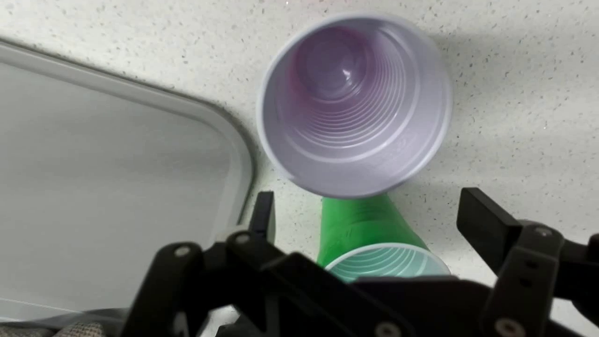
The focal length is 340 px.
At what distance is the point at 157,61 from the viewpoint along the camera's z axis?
26.0 cm

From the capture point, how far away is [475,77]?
0.895ft

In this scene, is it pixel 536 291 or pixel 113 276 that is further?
pixel 113 276

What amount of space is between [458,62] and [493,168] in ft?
0.358

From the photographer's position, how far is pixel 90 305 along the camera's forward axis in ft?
1.230

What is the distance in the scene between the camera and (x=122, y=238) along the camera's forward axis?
33.3 cm

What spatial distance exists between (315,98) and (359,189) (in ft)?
0.314

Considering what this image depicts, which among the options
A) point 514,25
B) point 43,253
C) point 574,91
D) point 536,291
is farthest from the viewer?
point 43,253

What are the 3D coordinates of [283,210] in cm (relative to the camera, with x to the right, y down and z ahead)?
(-1.8, 4.4, 32.8)

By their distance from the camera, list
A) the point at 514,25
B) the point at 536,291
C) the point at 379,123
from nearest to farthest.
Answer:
1. the point at 536,291
2. the point at 379,123
3. the point at 514,25

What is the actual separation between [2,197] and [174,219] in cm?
15.0

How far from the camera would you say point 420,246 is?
0.204 meters

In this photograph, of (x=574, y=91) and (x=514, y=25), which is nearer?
(x=514, y=25)

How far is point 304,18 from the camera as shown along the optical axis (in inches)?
9.78

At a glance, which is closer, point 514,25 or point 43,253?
point 514,25

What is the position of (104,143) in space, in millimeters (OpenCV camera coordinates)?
(-166, -18, 286)

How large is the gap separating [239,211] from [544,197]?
0.292 metres

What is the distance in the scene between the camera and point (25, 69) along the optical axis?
10.01 inches

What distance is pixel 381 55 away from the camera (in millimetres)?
233

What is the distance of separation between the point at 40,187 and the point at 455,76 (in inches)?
14.45

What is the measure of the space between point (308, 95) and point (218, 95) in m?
0.073

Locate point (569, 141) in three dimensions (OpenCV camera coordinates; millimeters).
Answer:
(236, -21, 302)

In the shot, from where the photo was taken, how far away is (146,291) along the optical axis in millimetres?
88
